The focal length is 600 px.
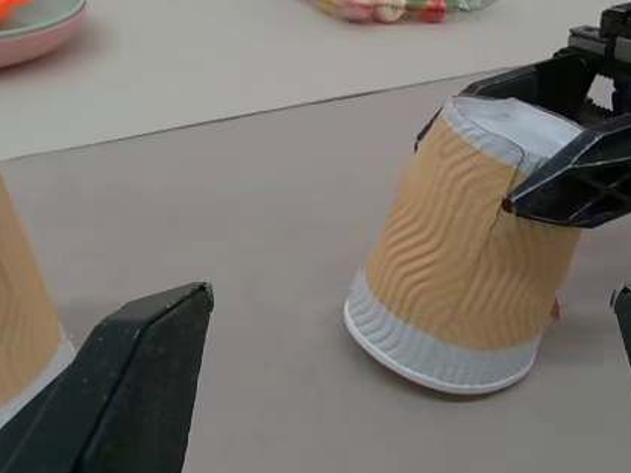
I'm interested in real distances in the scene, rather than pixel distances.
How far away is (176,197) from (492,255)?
0.174 meters

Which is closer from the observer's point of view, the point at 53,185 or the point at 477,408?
the point at 477,408

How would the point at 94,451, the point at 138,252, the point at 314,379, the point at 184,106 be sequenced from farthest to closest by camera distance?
1. the point at 184,106
2. the point at 138,252
3. the point at 314,379
4. the point at 94,451

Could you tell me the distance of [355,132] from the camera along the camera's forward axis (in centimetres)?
38.0

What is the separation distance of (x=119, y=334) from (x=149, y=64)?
397 millimetres

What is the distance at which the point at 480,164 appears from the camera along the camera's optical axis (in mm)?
176

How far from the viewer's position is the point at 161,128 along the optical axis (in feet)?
1.186

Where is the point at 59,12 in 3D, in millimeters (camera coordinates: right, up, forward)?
(-184, 161, 453)

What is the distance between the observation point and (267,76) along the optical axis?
442 mm

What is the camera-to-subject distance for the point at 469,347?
20.0 centimetres

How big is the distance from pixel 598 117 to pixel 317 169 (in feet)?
0.514

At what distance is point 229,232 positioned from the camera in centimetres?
28.3

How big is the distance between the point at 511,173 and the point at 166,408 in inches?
4.98

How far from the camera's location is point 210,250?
0.270 meters

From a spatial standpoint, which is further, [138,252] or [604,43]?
[138,252]

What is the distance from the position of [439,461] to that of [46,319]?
5.17 inches

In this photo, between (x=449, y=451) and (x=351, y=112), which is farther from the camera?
(x=351, y=112)

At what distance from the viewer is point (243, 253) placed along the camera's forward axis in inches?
10.64

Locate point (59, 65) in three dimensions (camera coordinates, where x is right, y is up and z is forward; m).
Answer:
(-0.172, 0.115, 0.422)

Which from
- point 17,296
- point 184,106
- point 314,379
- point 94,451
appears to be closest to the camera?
point 94,451

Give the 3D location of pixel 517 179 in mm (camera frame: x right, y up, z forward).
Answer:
(59, 17, 172)

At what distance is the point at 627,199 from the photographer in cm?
17.0

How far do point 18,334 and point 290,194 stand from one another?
16.1 cm
